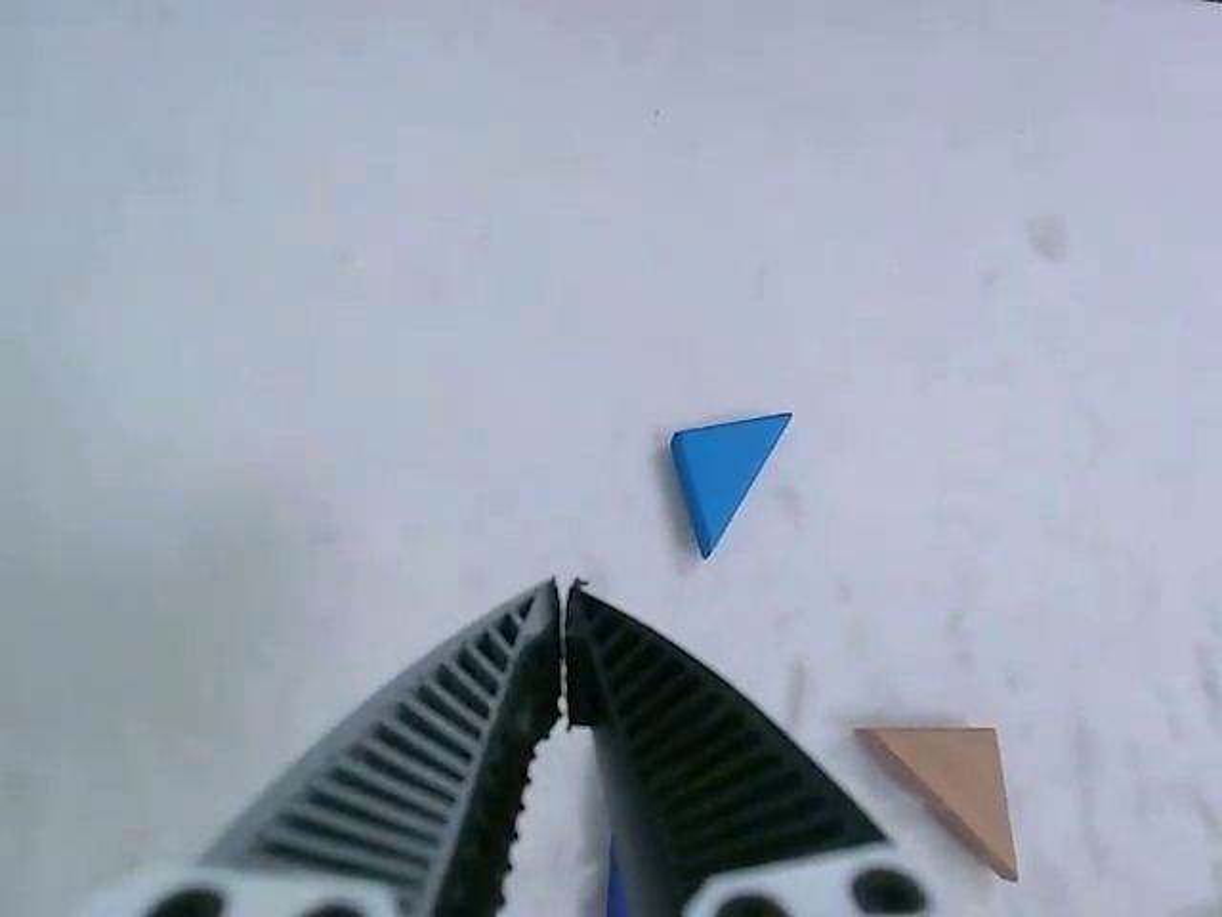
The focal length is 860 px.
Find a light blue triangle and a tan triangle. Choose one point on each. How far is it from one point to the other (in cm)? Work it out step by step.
Light blue triangle: pixel (726, 476), depth ≈ 21.9 cm
Tan triangle: pixel (953, 786), depth ≈ 20.0 cm
Difference in the image plane ≈ 8.7 cm
Depth difference = 21.9 − 20.0 = 1.9 cm
Total distance = √(difference in the image plane² + depth difference²) = √(8.7² + 1.9²) = 8.9 cm
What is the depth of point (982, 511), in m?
0.235
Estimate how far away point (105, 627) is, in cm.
19.4
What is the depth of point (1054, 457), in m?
0.244
